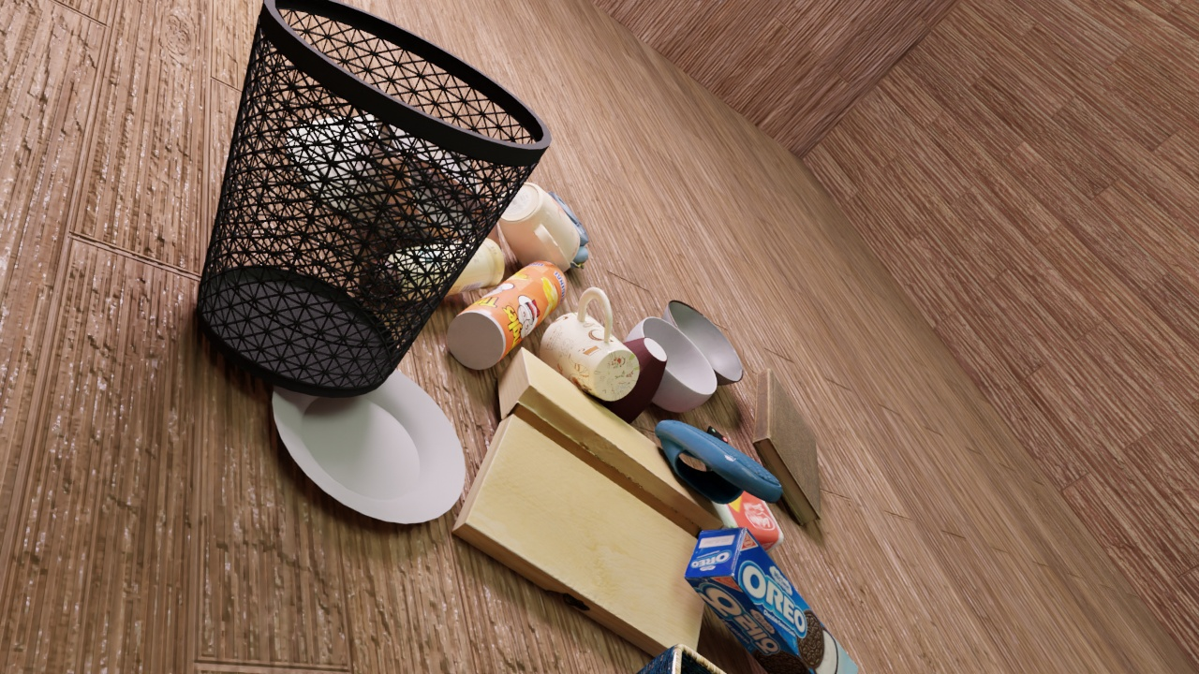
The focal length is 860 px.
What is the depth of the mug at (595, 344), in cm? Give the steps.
Edges: (559, 316), (632, 390)
Real size ~ 11.3 cm
Apparent size = sqrt((632 - 559)**2 + (390 - 316)**2) = 104 px
Depth = focal length * real size / apparent size = 860 * 11.3 / 104 = 93.4 cm
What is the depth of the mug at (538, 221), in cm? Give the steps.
Edges: (516, 193), (567, 270)
Real size ~ 11.4 cm
Apparent size = sqrt((567 - 516)**2 + (270 - 193)**2) = 92 px
Depth = focal length * real size / apparent size = 860 * 11.4 / 92 = 106.6 cm
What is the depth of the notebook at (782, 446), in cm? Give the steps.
Edges: (765, 369), (804, 525)
Real size ~ 22.7 cm
Apparent size = sqrt((804 - 765)**2 + (525 - 369)**2) = 161 px
Depth = focal length * real size / apparent size = 860 * 22.7 / 161 = 121.3 cm
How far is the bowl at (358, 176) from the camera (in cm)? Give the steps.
Edges: (286, 140), (414, 140)
Real size ~ 14.5 cm
Apparent size = 414 - 286 = 128 px
Depth = focal length * real size / apparent size = 860 * 14.5 / 128 = 97.4 cm
